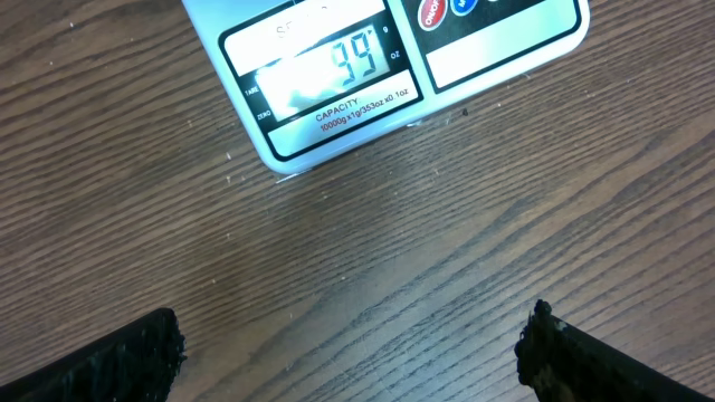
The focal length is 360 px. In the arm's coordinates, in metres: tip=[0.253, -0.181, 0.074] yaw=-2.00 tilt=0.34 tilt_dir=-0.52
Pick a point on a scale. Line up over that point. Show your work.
Scale: at (339, 68)
Where the gripper would land: (351, 250)
Offset right in the picture: about -0.006 m
Offset up in the picture: about 0.081 m
Picture right, in the arm's axes = (cos(yaw), sin(yaw)) = (cos(-2.00), sin(-2.00)) = (-0.416, -0.909)
Picture up, in the arm's axes = (-sin(yaw), cos(yaw)) = (0.909, -0.416)
Move = offset right * picture right + offset up * picture up = -0.006 * (-0.416, -0.909) + 0.081 * (0.909, -0.416) = (0.076, -0.028) m
Goal = tip + move = (0.253, -0.181) + (0.076, -0.028) = (0.329, -0.209) m
Distance to move = sqrt(0.076^2 + (-0.028)^2) = 0.081 m
Lined up before the move (within 0.02 m)? 0.081 >= 0.02, so no
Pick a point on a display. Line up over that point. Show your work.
Display: at (308, 77)
Where the gripper would land: (351, 250)
Offset right in the picture: about -0.019 m
Offset up in the picture: about 0.077 m
Picture right, in the arm's axes = (cos(yaw), sin(yaw)) = (cos(-2.00), sin(-2.00)) = (-0.416, -0.909)
Picture up, in the arm's axes = (-sin(yaw), cos(yaw)) = (0.909, -0.416)
Move = offset right * picture right + offset up * picture up = -0.019 * (-0.416, -0.909) + 0.077 * (0.909, -0.416) = (0.078, -0.015) m
Goal = tip + move = (0.253, -0.181) + (0.078, -0.015) = (0.331, -0.196) m
Distance to move = sqrt(0.078^2 + (-0.015)^2) = 0.079 m
Lined up before the move (within 0.02 m)? 0.079 >= 0.02, so no
